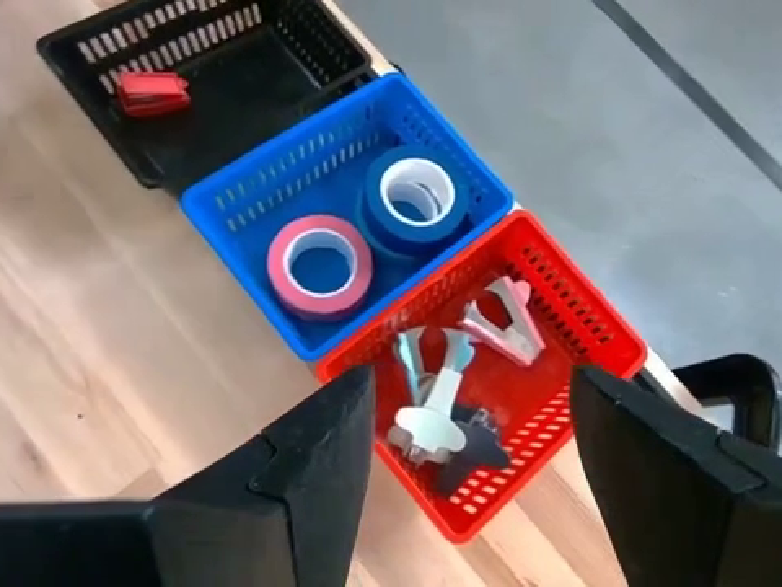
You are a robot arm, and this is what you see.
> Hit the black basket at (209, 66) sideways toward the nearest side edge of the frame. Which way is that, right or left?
left
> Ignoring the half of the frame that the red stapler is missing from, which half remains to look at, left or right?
left
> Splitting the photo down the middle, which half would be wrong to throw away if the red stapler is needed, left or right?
left
